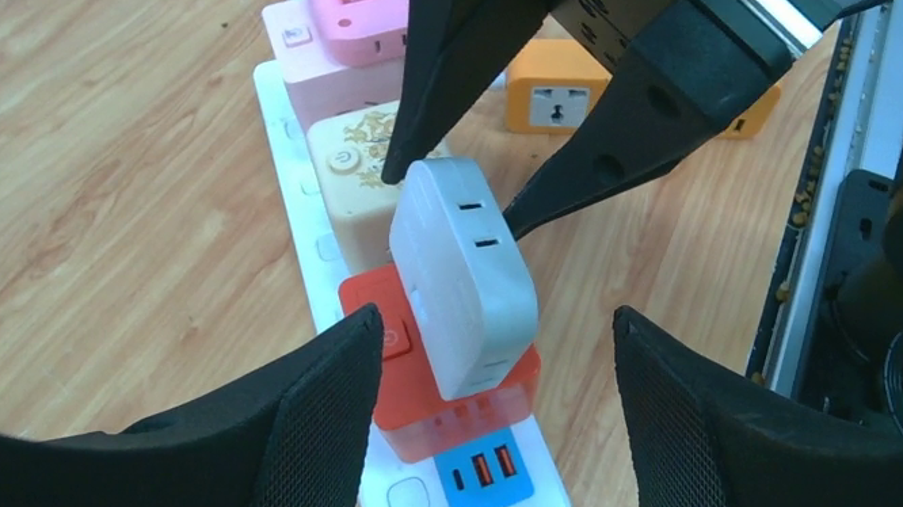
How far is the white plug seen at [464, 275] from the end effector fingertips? Around 13mm
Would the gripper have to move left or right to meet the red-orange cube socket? Left
